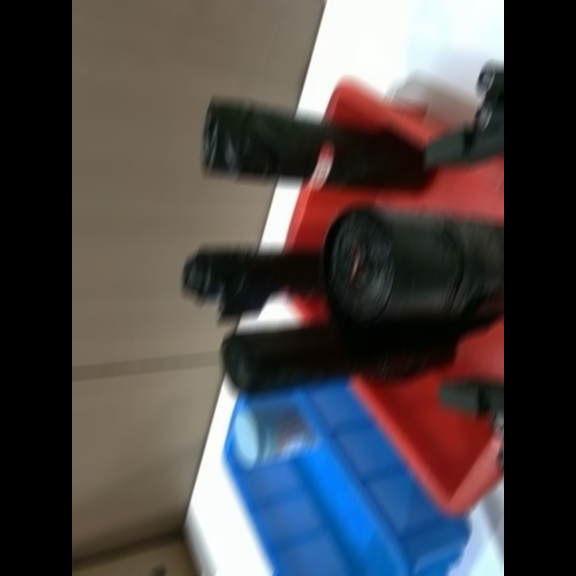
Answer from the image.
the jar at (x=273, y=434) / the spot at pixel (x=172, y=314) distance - 22.5 cm
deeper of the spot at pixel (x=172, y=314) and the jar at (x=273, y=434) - The spot at pixel (x=172, y=314)
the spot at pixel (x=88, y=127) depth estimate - 46.6 cm
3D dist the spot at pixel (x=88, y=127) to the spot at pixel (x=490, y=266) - 38.9 cm
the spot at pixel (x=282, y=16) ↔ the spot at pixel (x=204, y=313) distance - 34.5 cm
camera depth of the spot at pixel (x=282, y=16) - 48.9 cm
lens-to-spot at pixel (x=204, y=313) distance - 65.3 cm
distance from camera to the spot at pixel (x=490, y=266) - 21.1 cm
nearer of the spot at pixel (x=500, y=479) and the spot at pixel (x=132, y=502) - The spot at pixel (x=500, y=479)
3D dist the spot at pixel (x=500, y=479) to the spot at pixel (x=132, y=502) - 67.1 cm
